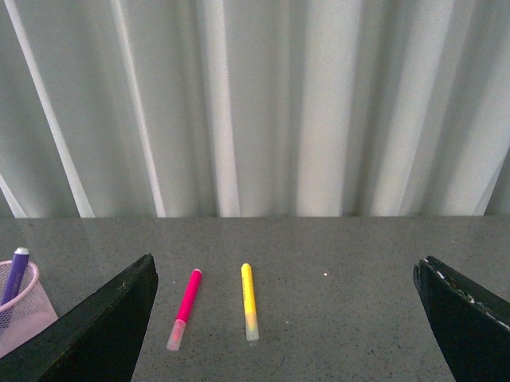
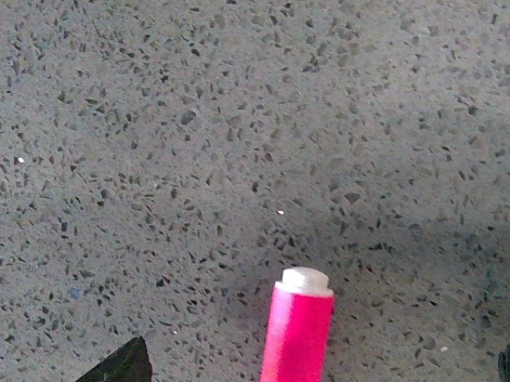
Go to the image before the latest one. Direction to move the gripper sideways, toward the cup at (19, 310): left.
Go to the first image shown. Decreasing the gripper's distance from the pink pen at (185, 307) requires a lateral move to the left.
